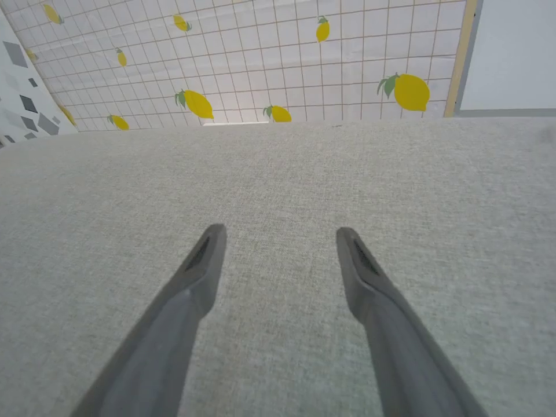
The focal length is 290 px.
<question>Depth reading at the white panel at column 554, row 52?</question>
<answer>69.0 cm from the camera.</answer>
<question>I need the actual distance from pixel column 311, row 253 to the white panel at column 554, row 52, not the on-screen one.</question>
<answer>My estimate is 96.1 cm.</answer>
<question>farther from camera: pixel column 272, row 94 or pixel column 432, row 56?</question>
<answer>Pixel column 272, row 94, it's more distant.</answer>
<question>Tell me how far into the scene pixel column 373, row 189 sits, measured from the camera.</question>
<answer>Around 17.9 cm.</answer>
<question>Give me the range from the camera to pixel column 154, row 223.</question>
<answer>18.4 cm from the camera.</answer>
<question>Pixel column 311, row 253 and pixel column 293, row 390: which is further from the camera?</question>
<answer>That's pixel column 311, row 253.</answer>
